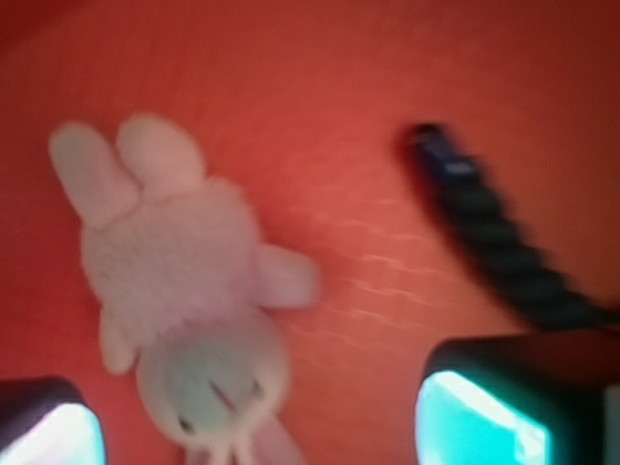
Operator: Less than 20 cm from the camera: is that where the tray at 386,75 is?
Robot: yes
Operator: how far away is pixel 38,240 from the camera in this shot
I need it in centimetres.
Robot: around 10.0 cm
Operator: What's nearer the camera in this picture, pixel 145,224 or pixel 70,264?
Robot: pixel 145,224
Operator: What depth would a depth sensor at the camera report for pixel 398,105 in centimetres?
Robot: around 12.0 cm
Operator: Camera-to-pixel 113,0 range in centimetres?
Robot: around 10.4 cm
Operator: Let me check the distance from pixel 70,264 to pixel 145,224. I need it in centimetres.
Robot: around 3.7 cm
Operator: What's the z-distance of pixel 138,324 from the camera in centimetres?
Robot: around 8.1 cm
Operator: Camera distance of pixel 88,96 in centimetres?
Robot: around 10.2 cm
